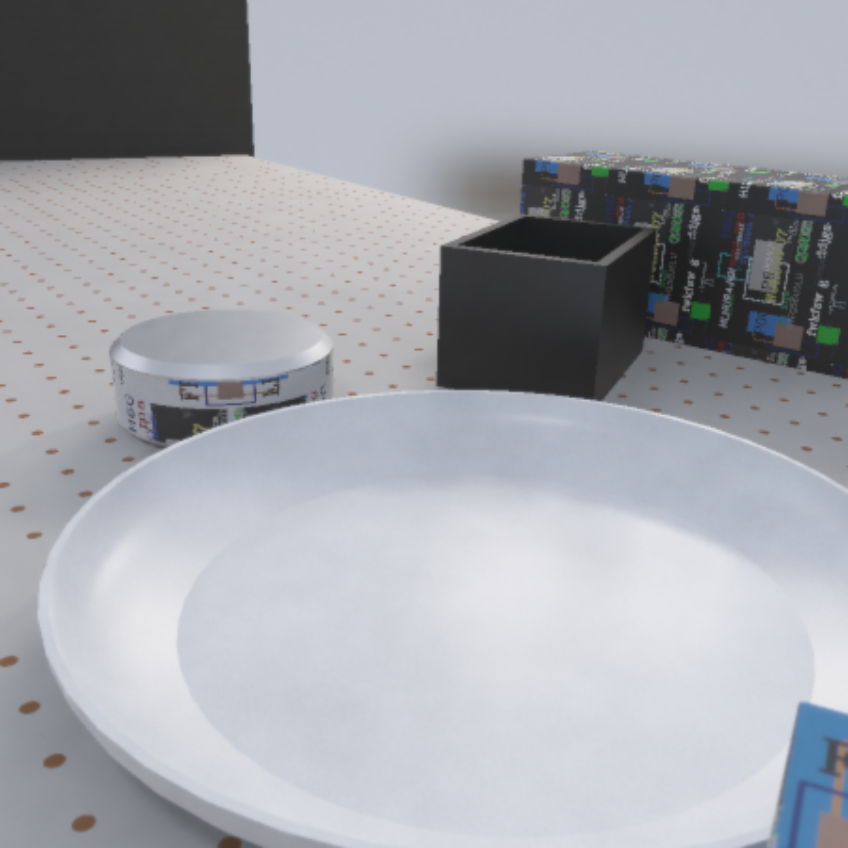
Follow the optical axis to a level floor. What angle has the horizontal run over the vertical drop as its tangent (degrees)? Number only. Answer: 68
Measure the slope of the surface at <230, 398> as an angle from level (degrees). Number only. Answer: 90
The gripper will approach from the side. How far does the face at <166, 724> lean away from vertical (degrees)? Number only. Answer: 65
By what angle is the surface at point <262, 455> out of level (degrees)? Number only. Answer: 42
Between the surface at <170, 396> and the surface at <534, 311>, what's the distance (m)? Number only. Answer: 0.154
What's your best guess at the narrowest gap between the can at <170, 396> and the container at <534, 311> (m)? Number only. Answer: 0.054
